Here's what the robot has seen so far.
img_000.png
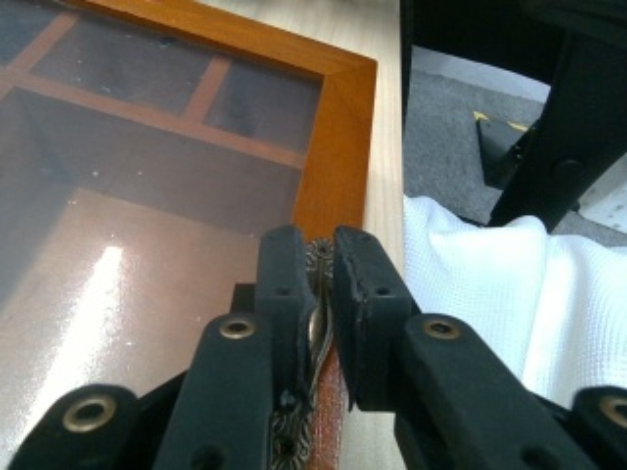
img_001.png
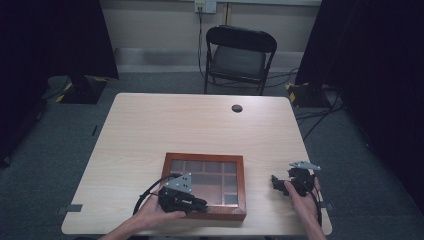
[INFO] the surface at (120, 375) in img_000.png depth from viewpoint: 5.2 in
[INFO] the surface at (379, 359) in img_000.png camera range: 3.2 in
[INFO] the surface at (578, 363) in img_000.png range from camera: 9.1 in
